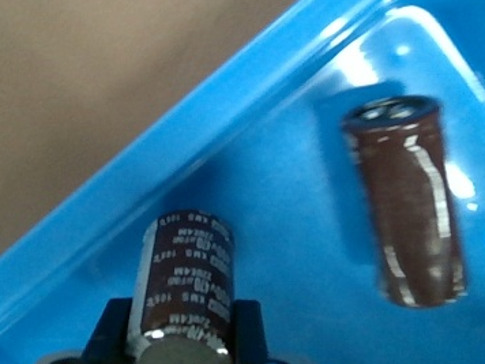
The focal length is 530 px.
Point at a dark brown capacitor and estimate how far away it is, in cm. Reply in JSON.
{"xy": [184, 301], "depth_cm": 13.8}
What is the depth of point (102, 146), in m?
0.179
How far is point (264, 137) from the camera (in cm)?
17.3
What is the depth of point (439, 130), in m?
0.148
